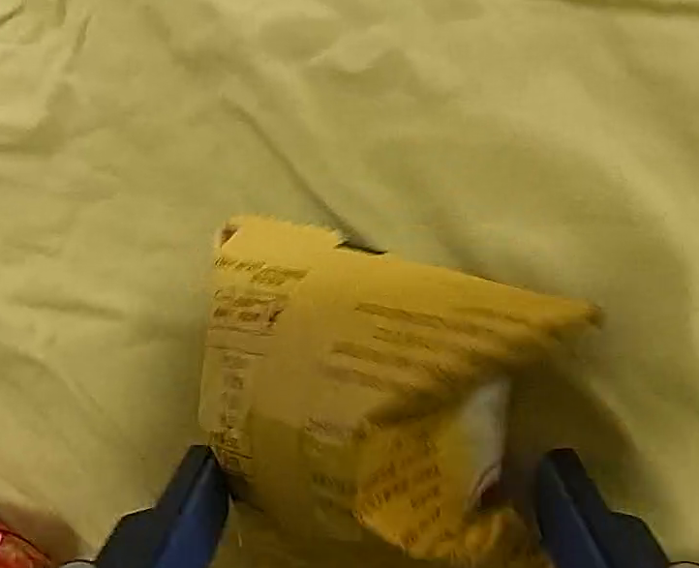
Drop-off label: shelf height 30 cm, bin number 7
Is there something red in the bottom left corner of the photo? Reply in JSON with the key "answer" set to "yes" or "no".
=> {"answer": "yes"}
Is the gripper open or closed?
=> The gripper is open, with its two fingers apart.
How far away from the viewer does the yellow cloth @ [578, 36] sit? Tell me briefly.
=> Roughly 11.3 cm from the viewpoint.
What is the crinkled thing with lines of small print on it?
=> A yellow packet
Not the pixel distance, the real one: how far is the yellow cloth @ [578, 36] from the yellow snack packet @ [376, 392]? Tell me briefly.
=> About 8.5 cm.
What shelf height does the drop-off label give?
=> The label gives a shelf height of 30 cm.
